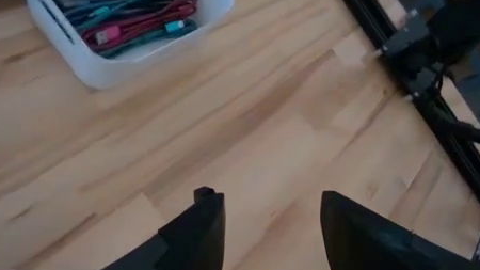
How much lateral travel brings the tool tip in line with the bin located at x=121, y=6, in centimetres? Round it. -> 15 to the left
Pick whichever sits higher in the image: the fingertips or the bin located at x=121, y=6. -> the bin located at x=121, y=6
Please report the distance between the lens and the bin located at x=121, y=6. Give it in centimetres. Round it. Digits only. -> 39
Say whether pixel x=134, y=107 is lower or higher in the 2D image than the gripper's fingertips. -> higher
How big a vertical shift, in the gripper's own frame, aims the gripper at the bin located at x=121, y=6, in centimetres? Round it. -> 7 up
